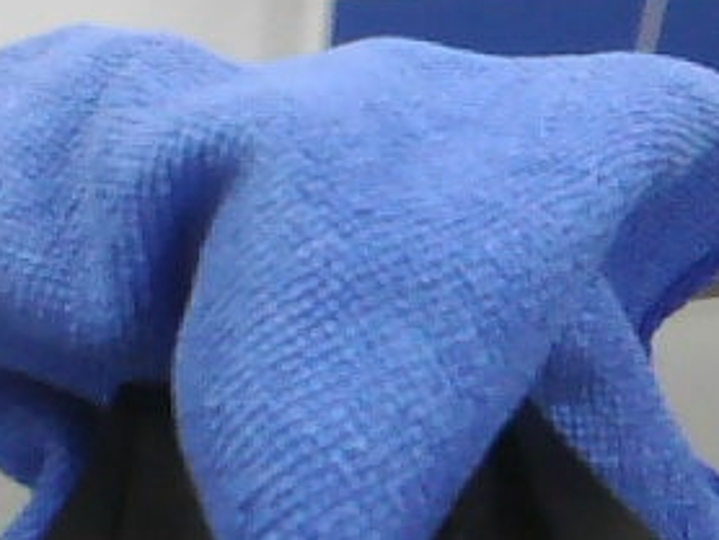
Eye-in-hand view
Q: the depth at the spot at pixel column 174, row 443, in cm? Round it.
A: Approx. 10 centimetres
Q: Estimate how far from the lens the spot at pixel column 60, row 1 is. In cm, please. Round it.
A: Approx. 166 centimetres
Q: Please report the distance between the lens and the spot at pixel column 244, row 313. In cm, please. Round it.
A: Approx. 9 centimetres
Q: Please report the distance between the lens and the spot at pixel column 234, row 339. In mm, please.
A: Approx. 93 millimetres
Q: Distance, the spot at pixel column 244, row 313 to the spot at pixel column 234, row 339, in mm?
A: Approx. 2 millimetres
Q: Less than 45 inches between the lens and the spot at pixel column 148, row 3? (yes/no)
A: No
